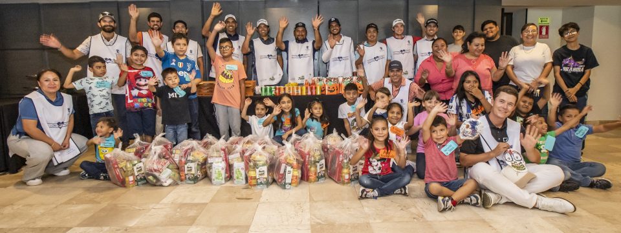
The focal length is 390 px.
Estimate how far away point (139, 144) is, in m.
4.297
